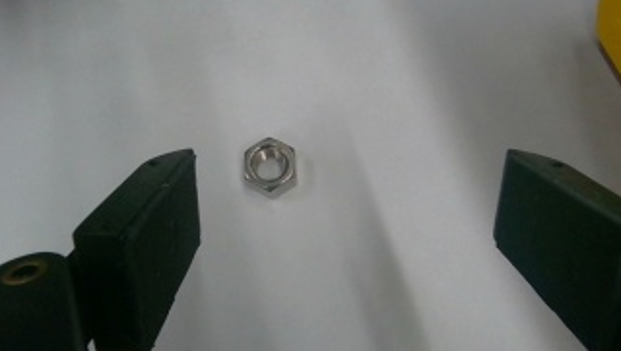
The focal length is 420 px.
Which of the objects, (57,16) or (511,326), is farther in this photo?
(57,16)

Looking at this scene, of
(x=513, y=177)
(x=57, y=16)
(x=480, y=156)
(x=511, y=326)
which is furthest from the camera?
(x=57, y=16)

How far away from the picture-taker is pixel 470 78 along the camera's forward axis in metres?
0.190

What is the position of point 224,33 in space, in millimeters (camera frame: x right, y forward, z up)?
(-42, 201, 68)

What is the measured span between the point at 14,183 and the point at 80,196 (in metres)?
0.031

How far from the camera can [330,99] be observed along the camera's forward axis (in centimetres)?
18.8

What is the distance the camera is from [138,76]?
0.194m

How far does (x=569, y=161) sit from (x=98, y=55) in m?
0.218

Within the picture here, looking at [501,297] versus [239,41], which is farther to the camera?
[239,41]

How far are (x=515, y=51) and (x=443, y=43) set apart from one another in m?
0.033

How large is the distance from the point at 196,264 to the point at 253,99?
75mm

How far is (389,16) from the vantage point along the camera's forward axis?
20.1 centimetres

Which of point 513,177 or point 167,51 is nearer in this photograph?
point 513,177

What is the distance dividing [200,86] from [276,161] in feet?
0.170

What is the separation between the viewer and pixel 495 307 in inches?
6.31

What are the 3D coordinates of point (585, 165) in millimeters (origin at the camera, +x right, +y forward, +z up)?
(115, 176, 4)

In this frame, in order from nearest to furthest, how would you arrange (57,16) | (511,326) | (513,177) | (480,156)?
(513,177)
(511,326)
(480,156)
(57,16)

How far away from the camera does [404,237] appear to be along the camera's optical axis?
169 millimetres

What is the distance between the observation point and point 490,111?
18.5 centimetres

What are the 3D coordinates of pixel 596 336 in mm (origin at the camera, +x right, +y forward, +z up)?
(49, 73, -28)

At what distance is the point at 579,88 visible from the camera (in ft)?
0.615

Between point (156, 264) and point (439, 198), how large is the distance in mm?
126

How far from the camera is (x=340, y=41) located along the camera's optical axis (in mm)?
198
